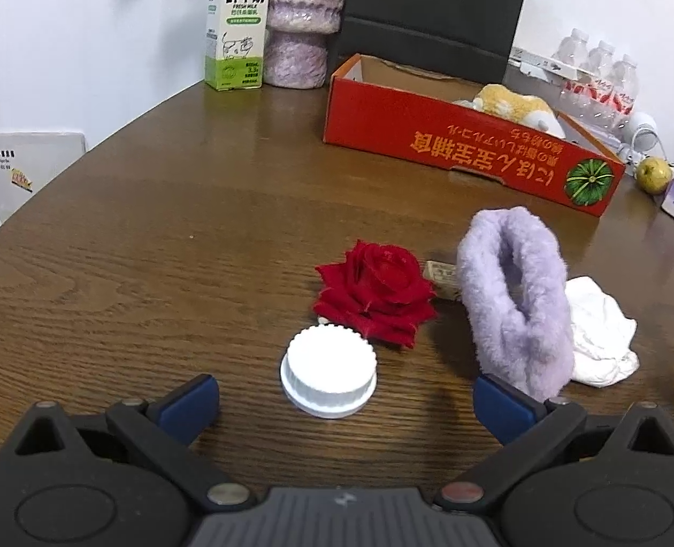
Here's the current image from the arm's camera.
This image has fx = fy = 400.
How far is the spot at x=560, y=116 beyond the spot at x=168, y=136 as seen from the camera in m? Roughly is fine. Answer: 0.14 meters
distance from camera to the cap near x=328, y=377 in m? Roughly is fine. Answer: 0.15 meters
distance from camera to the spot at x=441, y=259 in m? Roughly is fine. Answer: 0.26 meters
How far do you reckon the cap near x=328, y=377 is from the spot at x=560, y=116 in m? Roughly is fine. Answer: 0.57 meters
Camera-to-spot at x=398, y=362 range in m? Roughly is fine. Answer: 0.18 meters
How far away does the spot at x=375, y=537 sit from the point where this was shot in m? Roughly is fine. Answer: 0.05 meters
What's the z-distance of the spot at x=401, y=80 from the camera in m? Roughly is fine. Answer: 0.53 meters
